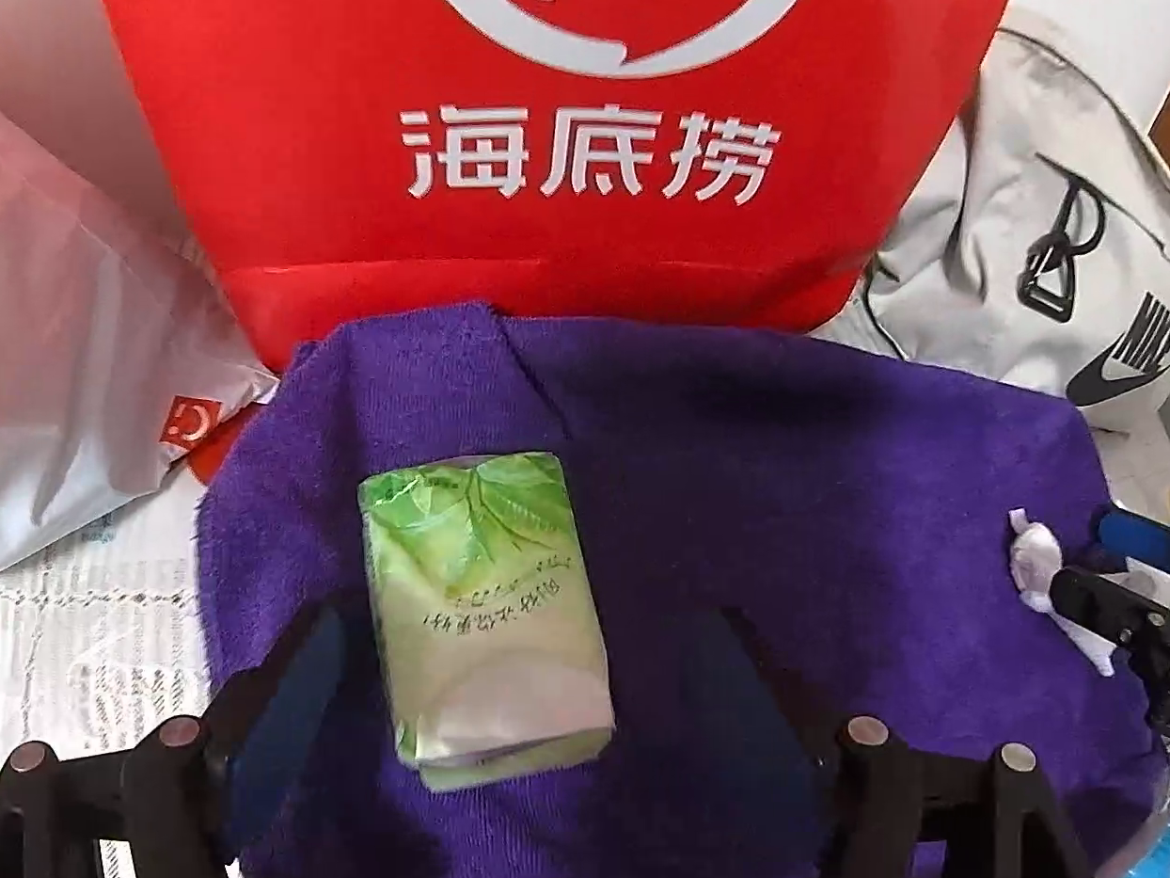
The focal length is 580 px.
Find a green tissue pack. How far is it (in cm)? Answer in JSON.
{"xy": [486, 609], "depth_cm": 13.3}
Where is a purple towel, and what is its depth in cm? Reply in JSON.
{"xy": [768, 468], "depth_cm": 18.8}
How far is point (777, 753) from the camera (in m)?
0.073
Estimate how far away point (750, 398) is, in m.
0.183
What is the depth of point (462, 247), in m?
0.155
